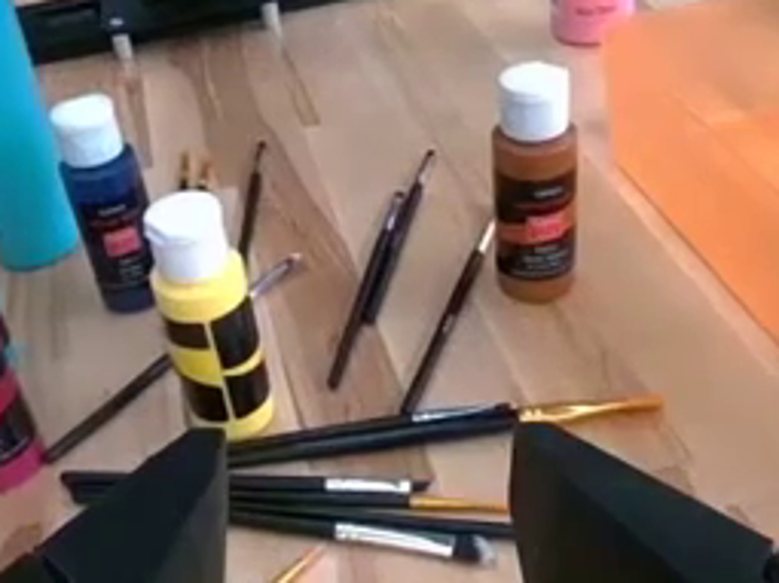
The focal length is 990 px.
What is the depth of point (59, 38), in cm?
69.9
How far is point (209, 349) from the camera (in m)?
0.357
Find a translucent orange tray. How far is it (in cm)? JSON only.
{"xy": [771, 77], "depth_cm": 50.4}
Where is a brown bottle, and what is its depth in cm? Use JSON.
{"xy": [533, 141], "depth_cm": 38.3}
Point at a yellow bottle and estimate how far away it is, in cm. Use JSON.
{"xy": [200, 288], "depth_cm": 34.5}
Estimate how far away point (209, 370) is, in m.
0.363
